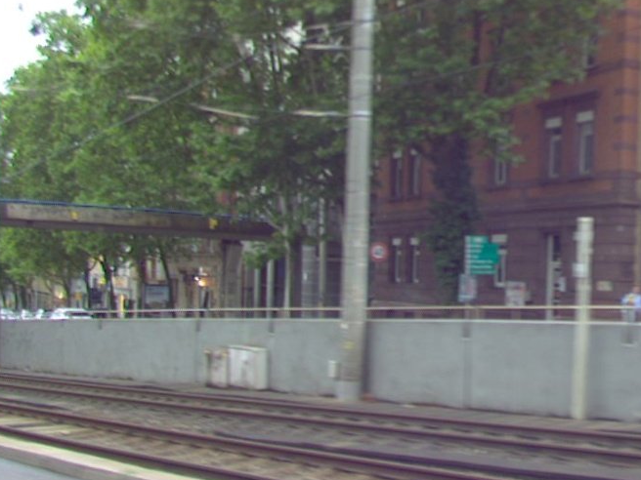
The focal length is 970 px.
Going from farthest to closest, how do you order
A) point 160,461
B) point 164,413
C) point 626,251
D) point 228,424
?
point 626,251 → point 164,413 → point 228,424 → point 160,461

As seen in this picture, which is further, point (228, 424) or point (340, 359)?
point (340, 359)

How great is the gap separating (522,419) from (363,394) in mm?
4188

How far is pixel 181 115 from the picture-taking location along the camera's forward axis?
135ft

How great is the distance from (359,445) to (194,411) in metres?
7.80

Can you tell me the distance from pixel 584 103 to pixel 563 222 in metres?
3.91

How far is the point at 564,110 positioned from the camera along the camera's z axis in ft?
106

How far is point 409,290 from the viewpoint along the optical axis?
4256 centimetres

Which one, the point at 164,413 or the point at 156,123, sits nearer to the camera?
the point at 164,413

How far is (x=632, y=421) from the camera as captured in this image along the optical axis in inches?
519

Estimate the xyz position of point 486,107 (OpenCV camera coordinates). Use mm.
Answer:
(4298, -3345, 25072)

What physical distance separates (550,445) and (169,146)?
114 feet

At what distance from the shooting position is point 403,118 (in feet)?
88.8

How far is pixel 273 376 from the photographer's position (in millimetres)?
21330

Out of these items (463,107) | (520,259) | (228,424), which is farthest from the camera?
(520,259)

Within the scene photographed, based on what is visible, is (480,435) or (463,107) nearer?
(480,435)

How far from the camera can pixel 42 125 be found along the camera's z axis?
6700cm

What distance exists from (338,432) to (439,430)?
5.00 feet

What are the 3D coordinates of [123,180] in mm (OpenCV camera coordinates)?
(-10413, -3126, 57135)

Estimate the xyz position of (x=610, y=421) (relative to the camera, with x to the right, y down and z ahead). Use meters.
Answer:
(4.16, 2.55, 13.48)

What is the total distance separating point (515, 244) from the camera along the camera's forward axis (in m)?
34.8

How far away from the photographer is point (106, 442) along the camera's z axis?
14681mm

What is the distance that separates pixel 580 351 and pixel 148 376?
15560 millimetres
